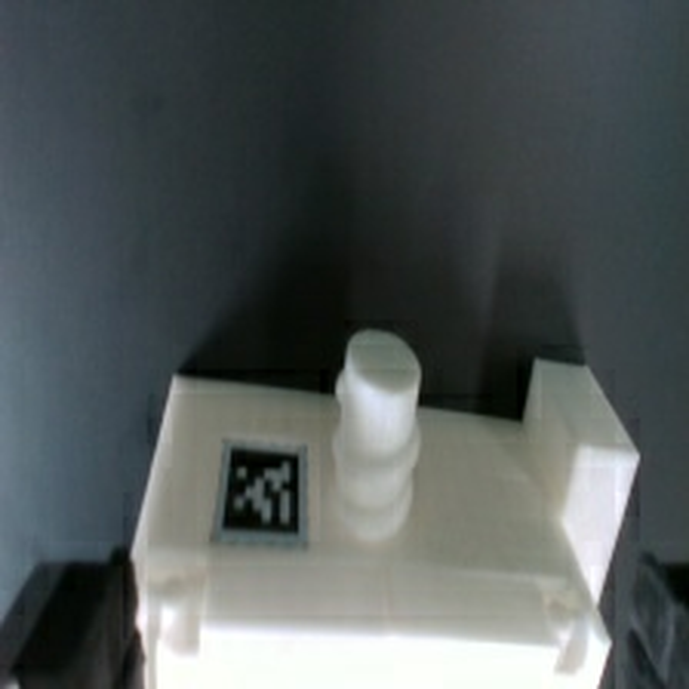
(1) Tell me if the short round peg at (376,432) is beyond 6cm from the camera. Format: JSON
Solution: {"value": true}
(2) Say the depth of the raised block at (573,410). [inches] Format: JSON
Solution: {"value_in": 6.1}
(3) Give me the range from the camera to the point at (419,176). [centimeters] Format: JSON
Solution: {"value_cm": 14.8}
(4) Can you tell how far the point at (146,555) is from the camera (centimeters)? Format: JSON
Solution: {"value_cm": 11.7}
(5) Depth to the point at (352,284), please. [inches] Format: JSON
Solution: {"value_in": 6.1}
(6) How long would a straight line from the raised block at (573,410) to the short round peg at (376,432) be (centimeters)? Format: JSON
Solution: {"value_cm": 7.0}
